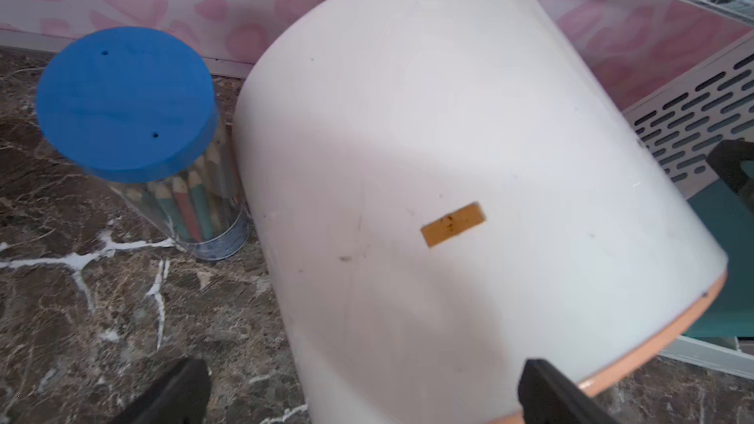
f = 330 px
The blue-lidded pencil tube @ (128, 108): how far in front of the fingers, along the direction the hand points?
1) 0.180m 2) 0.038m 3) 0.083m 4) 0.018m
3)
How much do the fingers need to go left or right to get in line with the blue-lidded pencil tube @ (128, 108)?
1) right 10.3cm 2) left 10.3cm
2)
